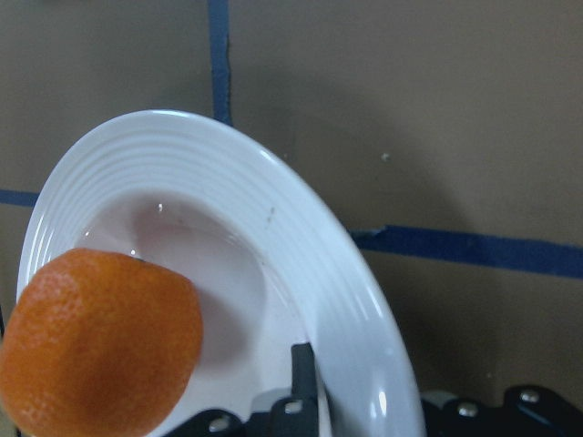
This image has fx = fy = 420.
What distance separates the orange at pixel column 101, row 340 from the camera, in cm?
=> The orange at pixel column 101, row 340 sits about 15.1 centimeters away.
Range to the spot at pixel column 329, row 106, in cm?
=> I'd estimate 14.8 centimeters.
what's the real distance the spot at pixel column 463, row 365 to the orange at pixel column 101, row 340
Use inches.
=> I'd say 4.9 inches.
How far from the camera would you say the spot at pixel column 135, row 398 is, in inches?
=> I'd say 6.1 inches.
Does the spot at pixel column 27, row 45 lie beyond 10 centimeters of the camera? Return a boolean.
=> True
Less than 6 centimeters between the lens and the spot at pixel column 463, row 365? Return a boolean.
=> False
